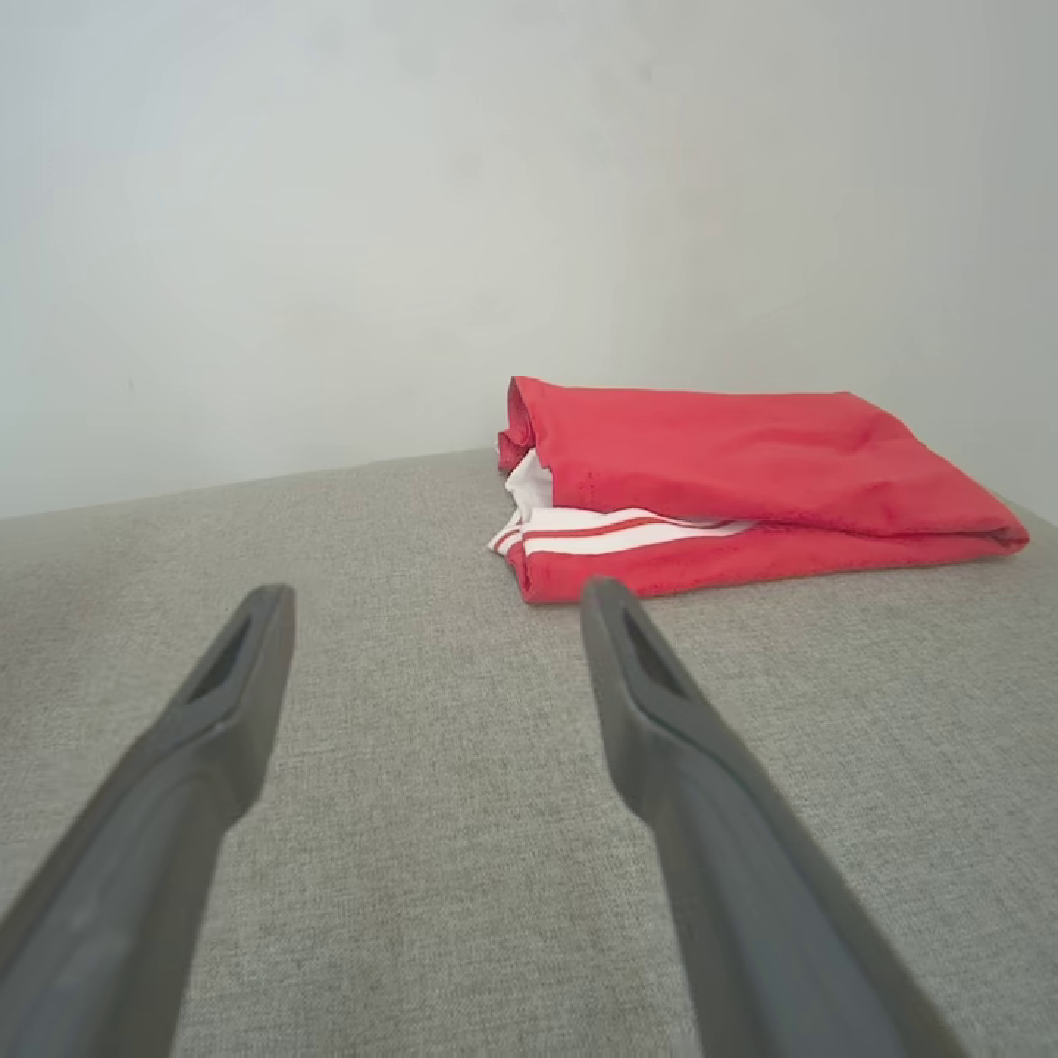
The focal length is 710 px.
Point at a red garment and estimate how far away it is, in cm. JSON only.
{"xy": [688, 490], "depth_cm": 30.3}
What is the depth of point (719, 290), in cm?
57.2
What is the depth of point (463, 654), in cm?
26.2
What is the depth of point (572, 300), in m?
0.564
